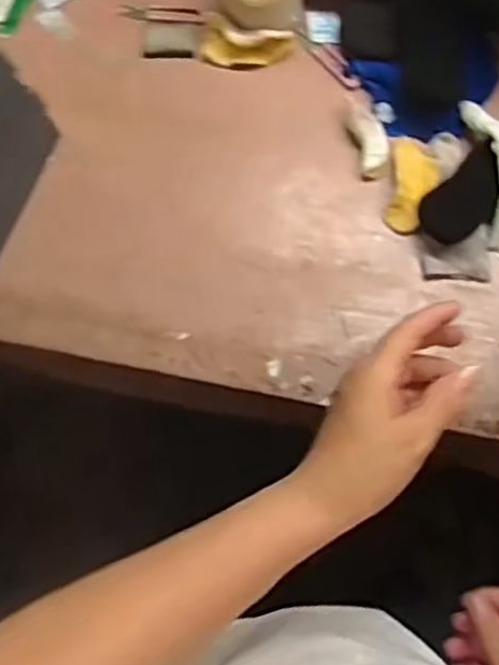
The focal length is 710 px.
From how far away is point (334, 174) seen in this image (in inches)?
29.01

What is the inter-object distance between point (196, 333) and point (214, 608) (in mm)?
337

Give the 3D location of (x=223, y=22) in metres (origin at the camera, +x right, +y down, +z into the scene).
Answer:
(-0.030, -0.345, 0.749)

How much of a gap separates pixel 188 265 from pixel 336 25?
318 mm

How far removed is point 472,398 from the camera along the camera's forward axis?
686 millimetres

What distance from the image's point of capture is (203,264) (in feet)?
2.43

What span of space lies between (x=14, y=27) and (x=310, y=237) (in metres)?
0.42

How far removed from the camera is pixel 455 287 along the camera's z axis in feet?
2.28

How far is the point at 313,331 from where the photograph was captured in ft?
2.31

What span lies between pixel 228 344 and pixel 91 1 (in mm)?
435

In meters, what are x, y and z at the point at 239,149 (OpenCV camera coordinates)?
(-0.010, -0.203, 0.762)

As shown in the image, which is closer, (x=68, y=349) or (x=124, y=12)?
(x=68, y=349)

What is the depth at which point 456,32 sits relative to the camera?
68.3 centimetres

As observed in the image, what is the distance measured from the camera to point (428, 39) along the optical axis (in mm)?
691

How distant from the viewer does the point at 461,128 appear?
70.7 cm

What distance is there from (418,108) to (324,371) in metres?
0.30

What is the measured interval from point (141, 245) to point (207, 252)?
6.7 cm

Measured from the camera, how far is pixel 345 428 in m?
0.41

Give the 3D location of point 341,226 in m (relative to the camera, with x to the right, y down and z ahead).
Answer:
(0.097, -0.113, 0.724)
